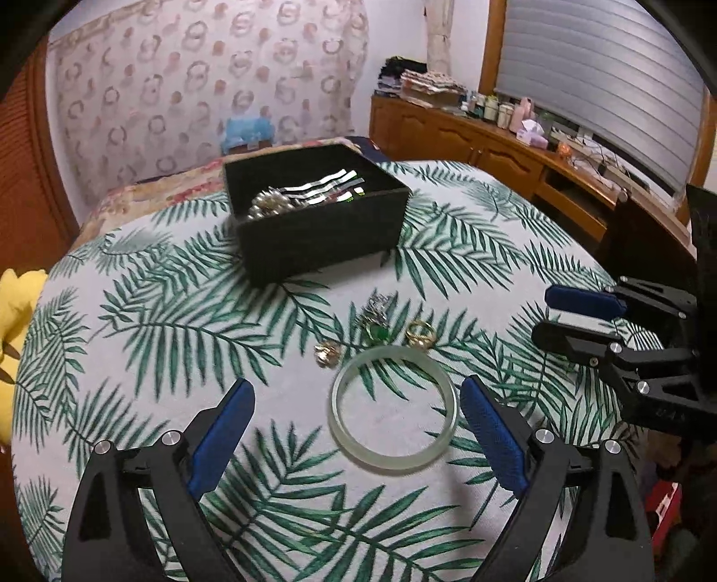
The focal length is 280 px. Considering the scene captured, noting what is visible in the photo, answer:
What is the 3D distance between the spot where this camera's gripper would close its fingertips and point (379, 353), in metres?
0.032

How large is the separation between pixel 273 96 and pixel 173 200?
4.016 feet

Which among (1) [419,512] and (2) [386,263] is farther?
(2) [386,263]

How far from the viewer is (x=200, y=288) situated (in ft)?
0.619

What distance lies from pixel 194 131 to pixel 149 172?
438mm

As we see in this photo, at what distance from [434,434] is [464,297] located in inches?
4.31

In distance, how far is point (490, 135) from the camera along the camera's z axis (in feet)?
3.542

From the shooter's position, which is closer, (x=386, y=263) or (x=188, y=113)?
(x=386, y=263)

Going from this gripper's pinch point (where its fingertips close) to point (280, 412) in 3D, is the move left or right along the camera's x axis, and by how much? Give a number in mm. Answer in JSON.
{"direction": "left", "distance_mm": 42}

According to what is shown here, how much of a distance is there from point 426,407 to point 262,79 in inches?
84.34

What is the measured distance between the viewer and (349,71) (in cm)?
151.8

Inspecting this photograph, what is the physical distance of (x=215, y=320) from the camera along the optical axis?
0.171 m

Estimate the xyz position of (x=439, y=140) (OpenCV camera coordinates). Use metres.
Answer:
(0.487, -0.983, 1.387)

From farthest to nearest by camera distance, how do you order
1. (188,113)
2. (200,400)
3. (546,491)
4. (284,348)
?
(188,113)
(284,348)
(200,400)
(546,491)

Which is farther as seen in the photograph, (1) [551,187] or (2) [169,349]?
(1) [551,187]

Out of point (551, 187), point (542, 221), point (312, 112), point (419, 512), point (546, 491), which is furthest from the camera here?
point (312, 112)

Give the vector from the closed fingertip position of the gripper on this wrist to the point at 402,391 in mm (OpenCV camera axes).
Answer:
(25, 14, 20)

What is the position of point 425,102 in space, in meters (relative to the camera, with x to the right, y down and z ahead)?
(0.425, -1.284, 1.361)

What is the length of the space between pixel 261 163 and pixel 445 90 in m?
1.668

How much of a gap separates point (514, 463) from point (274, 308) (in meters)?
0.164

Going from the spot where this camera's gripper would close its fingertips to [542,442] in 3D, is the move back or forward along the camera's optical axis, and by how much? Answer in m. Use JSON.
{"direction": "back", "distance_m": 0.068}

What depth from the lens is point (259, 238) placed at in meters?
0.162

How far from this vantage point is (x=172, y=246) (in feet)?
0.724

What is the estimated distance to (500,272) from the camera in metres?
0.226

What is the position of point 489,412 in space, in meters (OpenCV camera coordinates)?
(0.047, 0.038, 0.085)

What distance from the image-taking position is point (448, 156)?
4.531ft

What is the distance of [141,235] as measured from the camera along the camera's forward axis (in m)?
0.233
